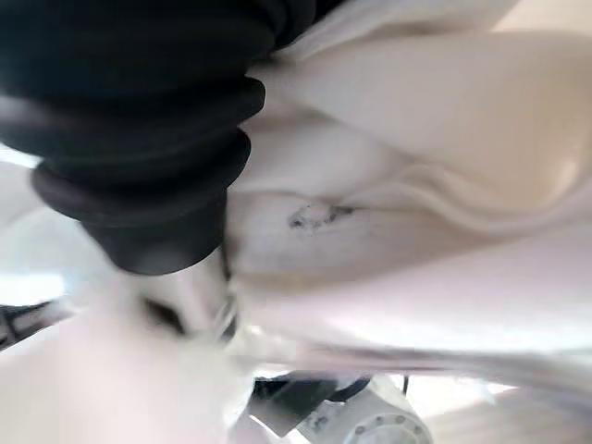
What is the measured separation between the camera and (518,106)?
0.233ft

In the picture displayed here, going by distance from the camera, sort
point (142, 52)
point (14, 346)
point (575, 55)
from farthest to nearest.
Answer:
point (14, 346) > point (575, 55) > point (142, 52)

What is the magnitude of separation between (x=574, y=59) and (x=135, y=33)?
8.8 cm

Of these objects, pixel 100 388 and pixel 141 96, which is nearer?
pixel 141 96

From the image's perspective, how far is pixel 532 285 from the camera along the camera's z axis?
0.229 ft

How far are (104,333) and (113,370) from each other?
0.035ft

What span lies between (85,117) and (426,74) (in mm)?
68

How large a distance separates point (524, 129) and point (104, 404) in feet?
0.42

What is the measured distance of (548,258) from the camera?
0.07m

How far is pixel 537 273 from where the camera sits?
2.73 inches

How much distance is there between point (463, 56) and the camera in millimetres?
65

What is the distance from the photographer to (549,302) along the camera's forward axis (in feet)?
0.22

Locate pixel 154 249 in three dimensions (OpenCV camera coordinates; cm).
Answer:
(-3.2, 0.3, 7.3)

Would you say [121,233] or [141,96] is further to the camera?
[121,233]

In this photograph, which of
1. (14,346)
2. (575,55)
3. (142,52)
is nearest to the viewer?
(142,52)

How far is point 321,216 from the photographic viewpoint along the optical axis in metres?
0.08

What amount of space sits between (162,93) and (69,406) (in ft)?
0.27

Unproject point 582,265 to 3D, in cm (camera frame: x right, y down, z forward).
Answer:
(6.7, 0.7, 6.5)

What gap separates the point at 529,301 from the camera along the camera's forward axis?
0.07m

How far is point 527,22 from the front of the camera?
61 millimetres

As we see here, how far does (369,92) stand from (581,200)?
5.5 cm

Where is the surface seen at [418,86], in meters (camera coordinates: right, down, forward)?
(0.031, -0.034, 0.067)
